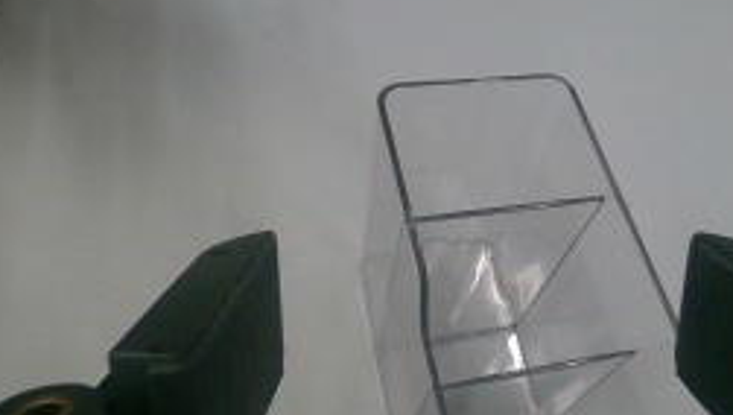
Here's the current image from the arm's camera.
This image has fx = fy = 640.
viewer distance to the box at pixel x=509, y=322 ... 26.0cm
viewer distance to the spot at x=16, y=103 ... 29.9cm
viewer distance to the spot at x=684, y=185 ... 30.9cm
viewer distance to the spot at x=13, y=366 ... 23.5cm
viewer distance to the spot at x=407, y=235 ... 16.3cm
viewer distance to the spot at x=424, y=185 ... 22.2cm
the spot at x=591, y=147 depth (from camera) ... 18.4cm
